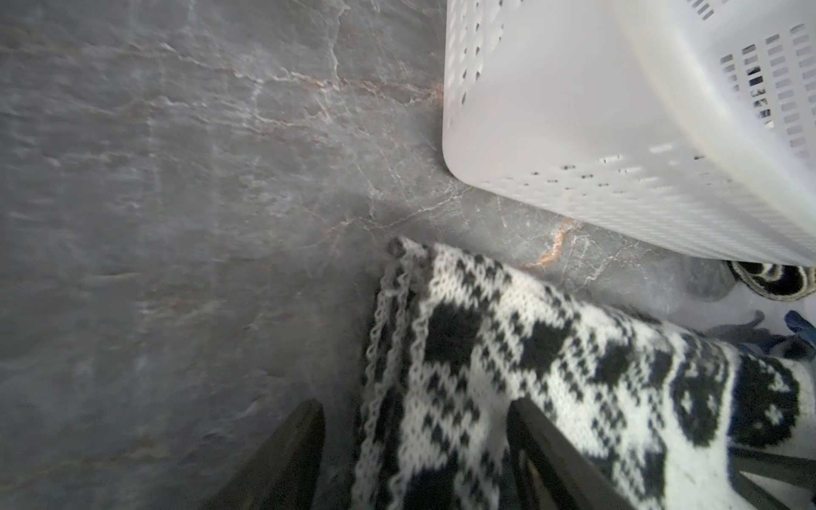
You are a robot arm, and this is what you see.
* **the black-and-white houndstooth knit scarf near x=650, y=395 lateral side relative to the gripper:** right
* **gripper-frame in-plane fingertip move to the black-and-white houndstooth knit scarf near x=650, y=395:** right: 10.7 cm / down: 2.3 cm
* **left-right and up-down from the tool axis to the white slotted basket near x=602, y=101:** right: 4.4 cm / up: 8.7 cm
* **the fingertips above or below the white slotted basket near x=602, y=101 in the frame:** below
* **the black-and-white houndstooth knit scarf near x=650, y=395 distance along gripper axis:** 2.4 cm
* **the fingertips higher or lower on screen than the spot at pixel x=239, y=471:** higher
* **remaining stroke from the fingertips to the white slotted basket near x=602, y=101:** 1.1 cm
